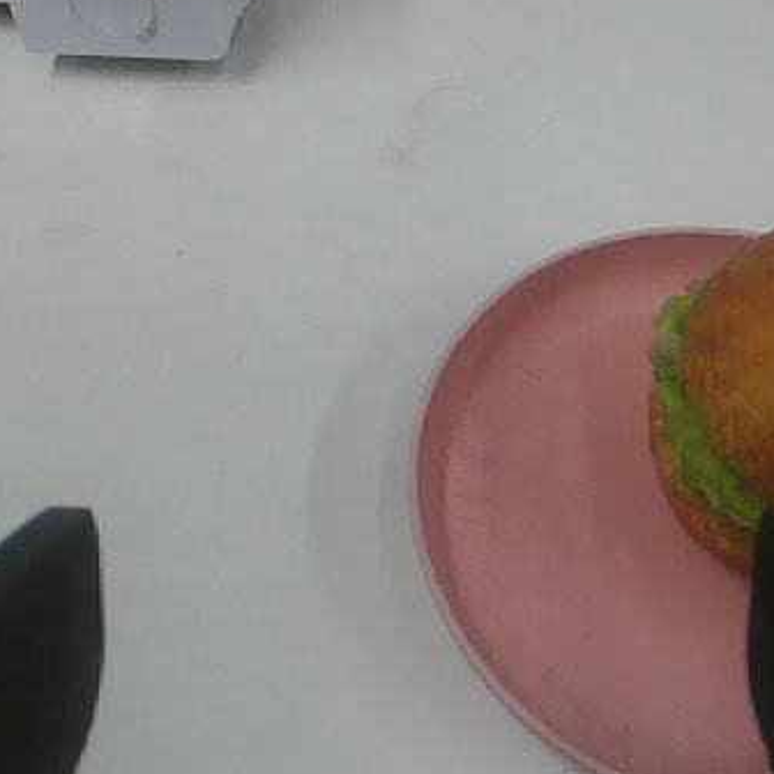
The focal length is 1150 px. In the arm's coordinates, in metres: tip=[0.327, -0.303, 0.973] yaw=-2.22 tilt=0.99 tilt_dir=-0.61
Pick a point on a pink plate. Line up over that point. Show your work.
Pink plate: pixel (549, 540)
Going straight down, the gripper lands: below the picture
Offset right in the picture ≈ 0.029 m
Offset up in the picture ≈ 0.106 m
Picture right, in the arm's axes = (cos(yaw), sin(yaw)) = (cos(-2.22), sin(-2.22)) = (-0.605, -0.797)
Picture up, in the arm's axes = (-sin(yaw), cos(yaw)) = (0.797, -0.605)
Move = offset right × picture right + offset up × picture up = 0.029 × (-0.605, -0.797) + 0.106 × (0.797, -0.605) = (0.067, -0.087) m
Target = tip + move = (0.327, -0.303) + (0.067, -0.087) = (0.394, -0.390) m
Length of the move = √(0.067² + (-0.087)²) = 0.110 m
Lined up before moving (within 0.02 m)? 0.110 ≥ 0.02, so no
